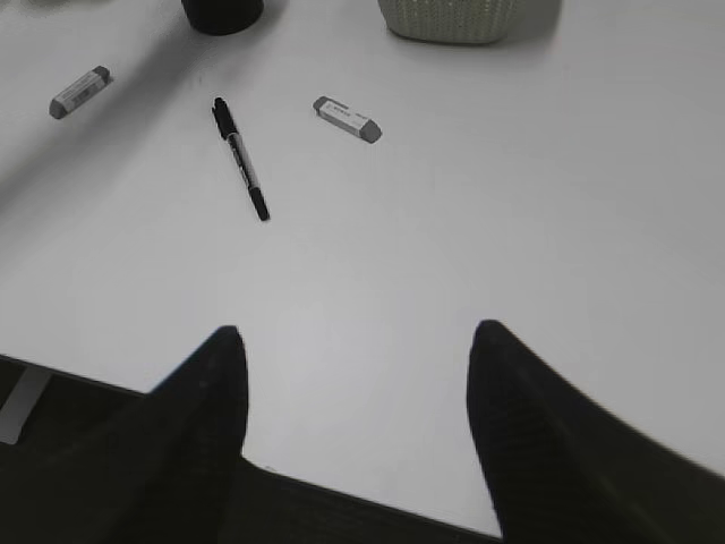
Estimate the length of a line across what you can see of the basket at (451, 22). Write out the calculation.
Real size ≈ 11.2 cm
Opposite edges: (386, 22), (512, 22)
Size in pixels = 512 − 386 = 126 px
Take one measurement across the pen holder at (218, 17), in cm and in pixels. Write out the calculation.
Real size ≈ 6.8 cm
Opposite edges: (187, 17), (258, 17)
Size in pixels = 258 − 187 = 71 px
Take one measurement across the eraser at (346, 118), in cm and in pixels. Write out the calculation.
Real size ≈ 6.5 cm
Opposite edges: (315, 102), (380, 136)
Size in pixels = √((380 − 315)² + (136 − 102)²) = 73 px
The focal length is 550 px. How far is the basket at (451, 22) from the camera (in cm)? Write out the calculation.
Depth = focal length × real size ÷ size in pixels = 550 × 11.2 ÷ 126 = 48.9 cm
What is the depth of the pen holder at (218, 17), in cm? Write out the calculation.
Depth = focal length × real size ÷ size in pixels = 550 × 6.8 ÷ 71 = 52.7 cm
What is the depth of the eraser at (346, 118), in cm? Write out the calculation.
Depth = focal length × real size ÷ size in pixels = 550 × 6.5 ÷ 73 = 49.0 cm
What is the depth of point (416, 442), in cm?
33.0
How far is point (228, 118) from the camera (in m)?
0.47
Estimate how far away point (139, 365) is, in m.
0.37
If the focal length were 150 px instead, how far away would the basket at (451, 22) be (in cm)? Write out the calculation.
Depth = focal length × real size ÷ size in pixels = 150 × 11.2 ÷ 126 = 13.3 cm
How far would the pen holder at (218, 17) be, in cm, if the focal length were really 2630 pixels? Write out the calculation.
Depth = focal length × real size ÷ size in pixels = 2630 × 6.8 ÷ 71 = 251.9 cm
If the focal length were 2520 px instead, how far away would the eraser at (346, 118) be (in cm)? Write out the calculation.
Depth = focal length × real size ÷ size in pixels = 2520 × 6.5 ÷ 73 = 224.4 cm
